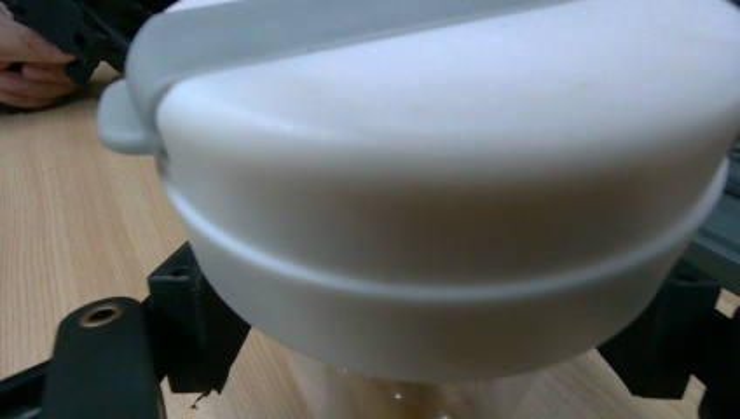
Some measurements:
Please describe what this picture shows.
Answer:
A close-up of a container with a white lid and a grey strip across it, between black gripper parts over a wooden table, with part of a person's hand in the background.
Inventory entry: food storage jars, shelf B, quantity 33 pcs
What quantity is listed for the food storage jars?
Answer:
33 pcs
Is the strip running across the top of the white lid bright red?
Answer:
No, the strip across the lid is grey.
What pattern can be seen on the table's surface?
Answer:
Light wood grain
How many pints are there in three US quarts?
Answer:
There are six US pints in three US quarts.
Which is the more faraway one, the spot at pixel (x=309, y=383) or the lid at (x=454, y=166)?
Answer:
spot at pixel (x=309, y=383)
